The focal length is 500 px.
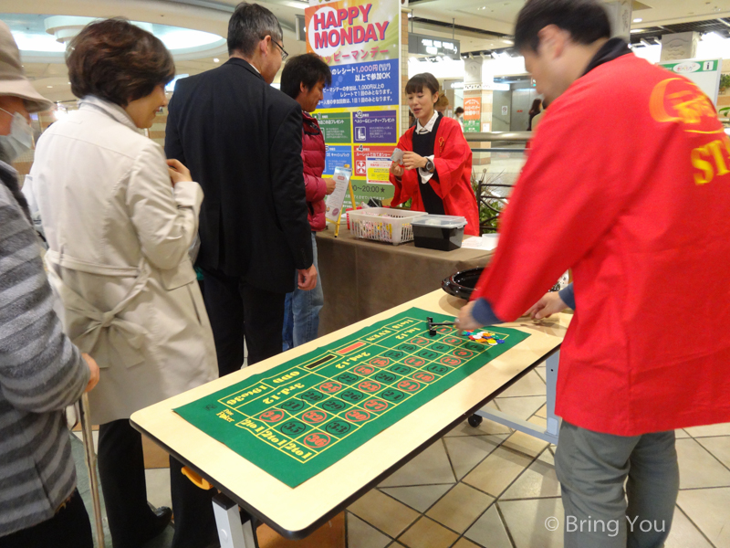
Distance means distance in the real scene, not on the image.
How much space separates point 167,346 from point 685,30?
1538 cm

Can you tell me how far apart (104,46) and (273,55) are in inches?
36.1

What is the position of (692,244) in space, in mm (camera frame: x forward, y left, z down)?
(932, -609, -55)

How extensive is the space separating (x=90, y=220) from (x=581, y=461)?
4.20ft

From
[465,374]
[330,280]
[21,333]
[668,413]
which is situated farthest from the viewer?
[330,280]

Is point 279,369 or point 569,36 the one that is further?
point 279,369

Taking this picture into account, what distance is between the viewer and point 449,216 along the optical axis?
266cm

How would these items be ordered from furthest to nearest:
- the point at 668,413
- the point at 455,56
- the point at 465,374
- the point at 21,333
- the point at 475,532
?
1. the point at 455,56
2. the point at 475,532
3. the point at 465,374
4. the point at 668,413
5. the point at 21,333

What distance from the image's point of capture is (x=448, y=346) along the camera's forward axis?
1.55 meters

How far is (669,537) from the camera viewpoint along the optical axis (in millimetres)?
1796

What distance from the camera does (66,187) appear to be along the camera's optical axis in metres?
1.24

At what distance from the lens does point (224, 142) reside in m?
1.93

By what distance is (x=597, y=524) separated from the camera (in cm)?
107

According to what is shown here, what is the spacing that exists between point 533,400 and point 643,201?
7.01 feet

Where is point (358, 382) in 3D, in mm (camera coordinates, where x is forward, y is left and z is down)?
(1323, 18, 286)

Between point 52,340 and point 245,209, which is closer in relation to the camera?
point 52,340

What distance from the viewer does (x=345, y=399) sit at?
1.24 m

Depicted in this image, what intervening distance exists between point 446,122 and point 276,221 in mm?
1573

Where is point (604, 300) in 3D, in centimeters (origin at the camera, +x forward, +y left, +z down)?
(96, -46, 5)

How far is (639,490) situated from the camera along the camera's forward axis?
1.21 meters

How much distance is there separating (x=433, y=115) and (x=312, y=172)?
3.40ft

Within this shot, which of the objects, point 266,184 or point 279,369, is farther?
point 266,184

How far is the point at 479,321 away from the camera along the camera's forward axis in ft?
3.80
